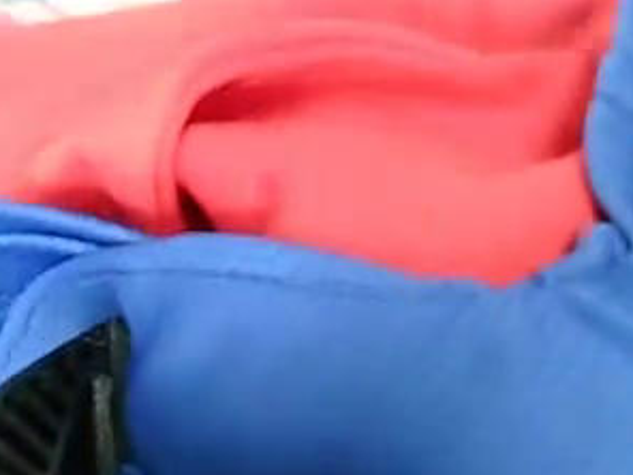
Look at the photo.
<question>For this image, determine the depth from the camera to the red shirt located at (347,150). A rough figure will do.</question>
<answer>It's 13 cm away.</answer>
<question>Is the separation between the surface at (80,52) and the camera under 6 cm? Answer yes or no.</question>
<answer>No.</answer>
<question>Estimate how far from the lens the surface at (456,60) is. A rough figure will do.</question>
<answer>14 cm, roughly.</answer>
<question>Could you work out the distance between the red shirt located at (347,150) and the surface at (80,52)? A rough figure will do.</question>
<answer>roughly 4 cm</answer>
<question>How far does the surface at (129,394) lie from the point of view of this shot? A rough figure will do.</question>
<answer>The surface at (129,394) sits about 12 cm away.</answer>
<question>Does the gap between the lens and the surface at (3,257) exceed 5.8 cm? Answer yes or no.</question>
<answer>Yes.</answer>
